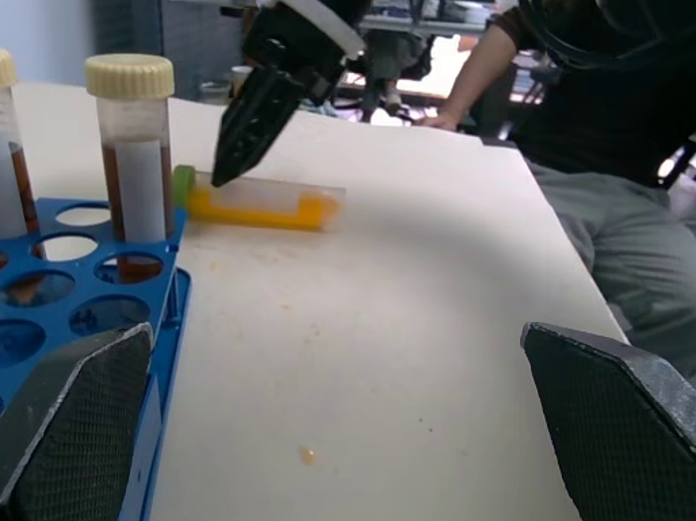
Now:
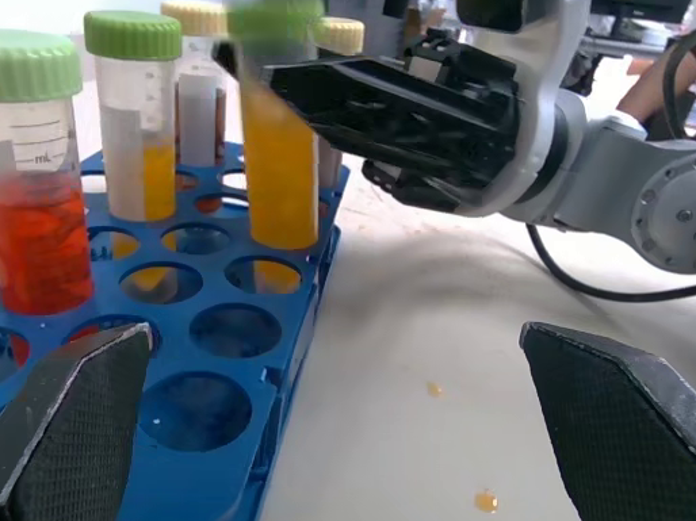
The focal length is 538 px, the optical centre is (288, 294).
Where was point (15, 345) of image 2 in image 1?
out of view
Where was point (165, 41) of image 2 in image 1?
out of view
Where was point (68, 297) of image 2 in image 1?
out of view
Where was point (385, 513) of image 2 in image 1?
out of view
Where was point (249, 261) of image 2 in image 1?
hidden
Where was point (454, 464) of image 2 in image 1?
out of view
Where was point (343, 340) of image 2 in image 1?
[203, 415]
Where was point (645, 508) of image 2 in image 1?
on the gripper
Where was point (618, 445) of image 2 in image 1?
on the gripper
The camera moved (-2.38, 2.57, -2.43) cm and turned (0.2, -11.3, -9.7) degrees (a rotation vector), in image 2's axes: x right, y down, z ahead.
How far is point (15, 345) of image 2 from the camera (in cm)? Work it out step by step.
Match in image 1: out of view, so can't triangulate
Estimated depth ≈ 15.8 cm
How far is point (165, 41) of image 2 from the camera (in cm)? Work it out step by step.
Match in image 1: out of view, so can't triangulate
Estimated depth ≈ 19.0 cm
